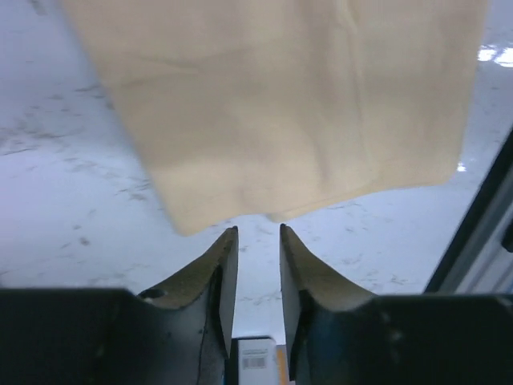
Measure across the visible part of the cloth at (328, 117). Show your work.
Actual size ≈ 23.6 cm
Endpoints: (120, 117), (466, 117)
Size in the image = 466 - 120 = 346 px
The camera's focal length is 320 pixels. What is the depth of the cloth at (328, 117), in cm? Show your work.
Distance = focal length · actual size / size in the image = 320 · 23.6 / 346 = 21.8 cm
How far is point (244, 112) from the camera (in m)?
0.206
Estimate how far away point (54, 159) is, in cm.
21.4
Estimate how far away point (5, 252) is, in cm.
25.7
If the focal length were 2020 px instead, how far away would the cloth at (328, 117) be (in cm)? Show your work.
Distance = focal length · actual size / size in the image = 2020 · 23.6 / 346 = 137.8 cm
